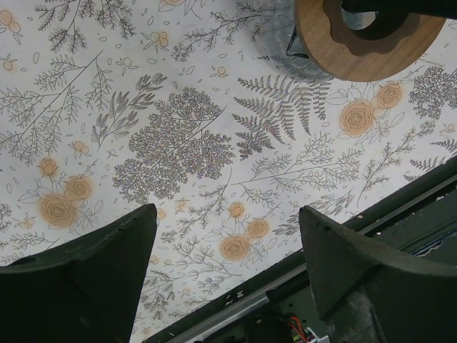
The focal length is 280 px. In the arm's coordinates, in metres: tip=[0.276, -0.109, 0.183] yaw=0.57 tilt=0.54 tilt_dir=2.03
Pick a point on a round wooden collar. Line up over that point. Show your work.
Round wooden collar: at (373, 53)
Where the gripper would land: (217, 141)
Gap right in the picture ≈ 0.103 m
Gap up in the picture ≈ 0.084 m
Picture right, in the arm's axes = (cos(yaw), sin(yaw)) = (cos(0.57), sin(0.57)) = (0.842, 0.540)
Picture up, in the arm's axes = (-sin(yaw), cos(yaw)) = (-0.540, 0.842)
Move = gap right × picture right + gap up × picture up = 0.103 × (0.842, 0.540) + 0.084 × (-0.540, 0.842) = (0.041, 0.126) m
Target = tip + move = (0.276, -0.109) + (0.041, 0.126) = (0.317, 0.017) m
Length of the move = √(0.041² + 0.126²) = 0.133 m
Lined up before moving (within 0.02 m)? 0.133 ≥ 0.02, so no
